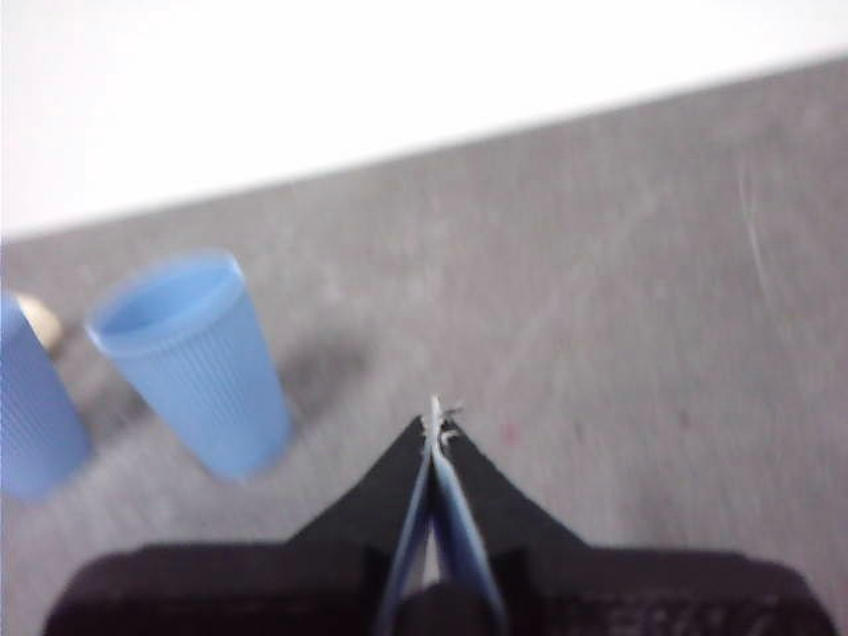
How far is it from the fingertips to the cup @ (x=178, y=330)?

0.204 m

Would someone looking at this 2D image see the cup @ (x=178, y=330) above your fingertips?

yes

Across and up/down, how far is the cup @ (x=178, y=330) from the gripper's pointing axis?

left by 0.125 m; down by 0.040 m

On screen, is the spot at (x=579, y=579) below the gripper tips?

yes

